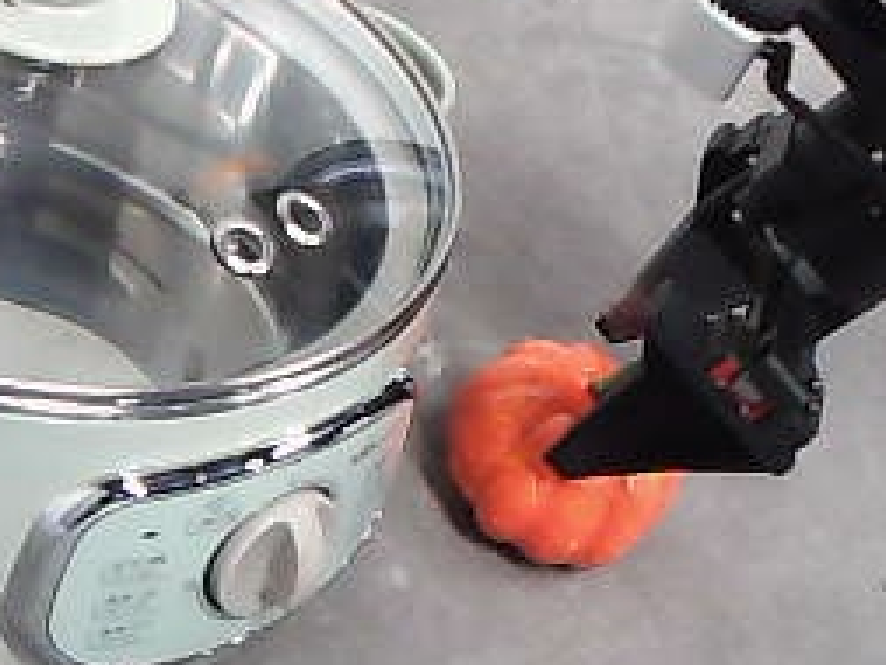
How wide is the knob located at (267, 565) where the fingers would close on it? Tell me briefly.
3.6 centimeters wide.
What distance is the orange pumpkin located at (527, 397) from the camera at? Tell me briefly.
53.8 centimeters from the camera.
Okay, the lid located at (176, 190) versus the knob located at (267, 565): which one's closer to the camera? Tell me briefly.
Should be the knob.
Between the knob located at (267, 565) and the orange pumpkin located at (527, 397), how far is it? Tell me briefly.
I get 15.9 centimeters.
